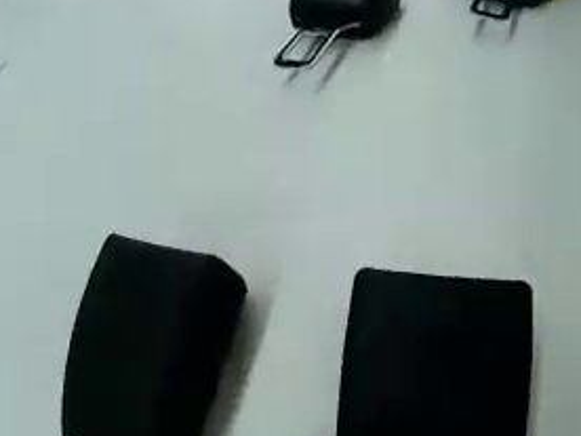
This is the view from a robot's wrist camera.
(1) Guess how far the spot at pixel 112,239 is from the lens. [cm] Return JSON.
Solution: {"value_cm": 15.1}
(2) How far does the spot at pixel 502,112 lie from the point of view of this shot, in cm? Return JSON.
Solution: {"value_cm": 17.4}
(3) Between the spot at pixel 211,260 and the spot at pixel 521,289, which is further from where the shot was taken? Return JSON.
Solution: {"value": "spot at pixel 211,260"}
